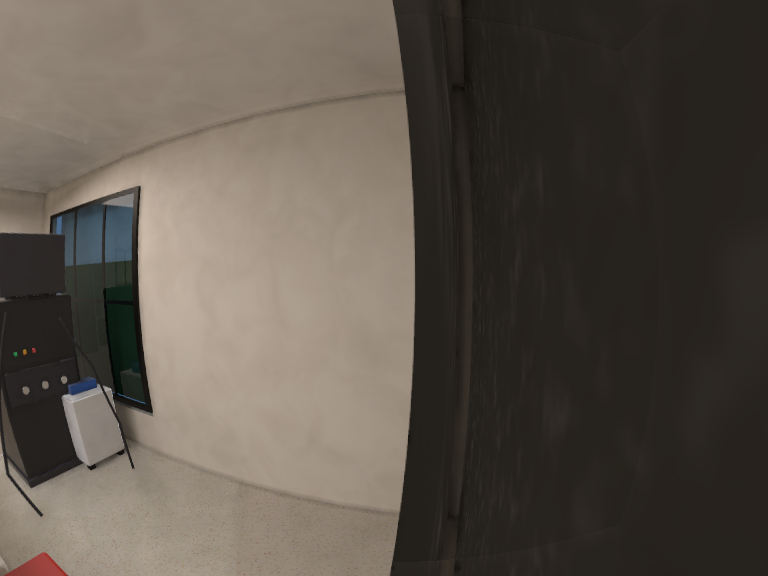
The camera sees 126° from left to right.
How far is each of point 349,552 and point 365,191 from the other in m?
2.36

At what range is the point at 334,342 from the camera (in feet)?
7.40

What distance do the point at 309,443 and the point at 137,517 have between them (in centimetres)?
155.7

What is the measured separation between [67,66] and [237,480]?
3299mm

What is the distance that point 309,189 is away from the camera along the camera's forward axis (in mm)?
2234

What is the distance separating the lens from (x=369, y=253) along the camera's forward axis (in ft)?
7.12

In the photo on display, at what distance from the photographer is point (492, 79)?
0.55 m

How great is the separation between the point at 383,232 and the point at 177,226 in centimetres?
175.0

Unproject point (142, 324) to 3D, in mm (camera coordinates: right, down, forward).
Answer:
(-2224, 336, 2676)

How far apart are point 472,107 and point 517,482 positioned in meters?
1.36

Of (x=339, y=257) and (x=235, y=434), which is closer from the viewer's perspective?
(x=339, y=257)

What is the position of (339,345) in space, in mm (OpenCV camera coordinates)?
(-291, 376, 2251)

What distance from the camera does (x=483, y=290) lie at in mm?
1100

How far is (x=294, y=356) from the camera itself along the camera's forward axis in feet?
7.64

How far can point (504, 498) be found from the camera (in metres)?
0.40

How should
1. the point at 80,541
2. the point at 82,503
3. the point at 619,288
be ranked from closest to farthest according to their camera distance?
1. the point at 619,288
2. the point at 80,541
3. the point at 82,503

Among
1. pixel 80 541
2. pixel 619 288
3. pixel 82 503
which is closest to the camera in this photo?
pixel 619 288

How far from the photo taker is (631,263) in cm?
12.4

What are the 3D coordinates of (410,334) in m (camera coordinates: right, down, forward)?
(0.164, 0.288, 2.145)

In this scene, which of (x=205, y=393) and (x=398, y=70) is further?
(x=205, y=393)

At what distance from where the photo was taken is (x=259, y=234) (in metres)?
2.33

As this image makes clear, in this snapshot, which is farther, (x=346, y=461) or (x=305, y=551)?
(x=346, y=461)

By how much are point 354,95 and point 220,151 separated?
113.4 cm
